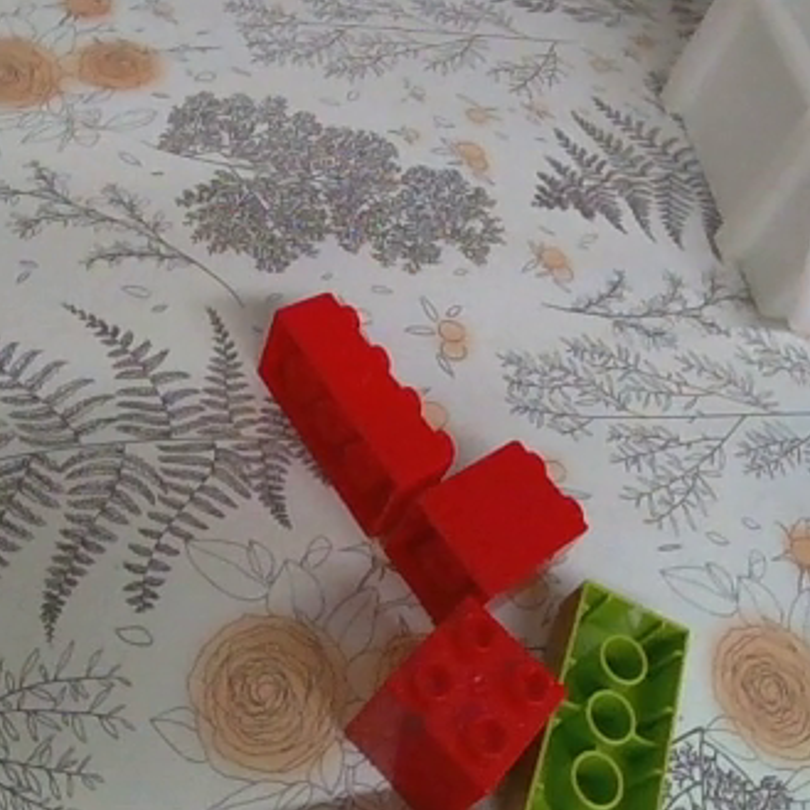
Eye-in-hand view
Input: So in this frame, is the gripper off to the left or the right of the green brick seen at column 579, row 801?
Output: left
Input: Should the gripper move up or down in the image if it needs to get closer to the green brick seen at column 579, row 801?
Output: down
